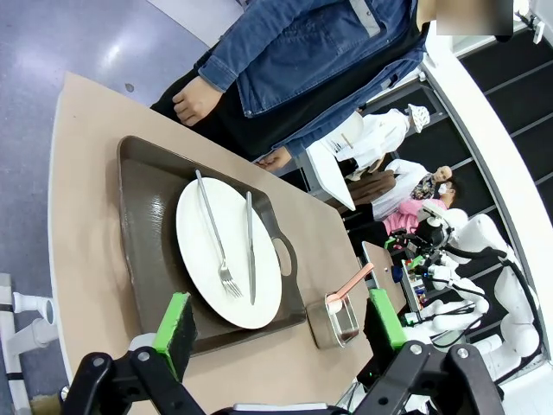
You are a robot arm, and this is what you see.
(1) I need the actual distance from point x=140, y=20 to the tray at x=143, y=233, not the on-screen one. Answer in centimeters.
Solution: I'd say 252.5cm.
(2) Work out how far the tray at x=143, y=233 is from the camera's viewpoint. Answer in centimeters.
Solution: The depth is 36.5cm.
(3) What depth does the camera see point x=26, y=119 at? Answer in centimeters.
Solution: Roughly 99.6cm from the viewpoint.
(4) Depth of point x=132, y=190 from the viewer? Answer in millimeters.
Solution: 378mm from the camera.
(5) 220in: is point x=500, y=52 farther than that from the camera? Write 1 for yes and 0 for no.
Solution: 0
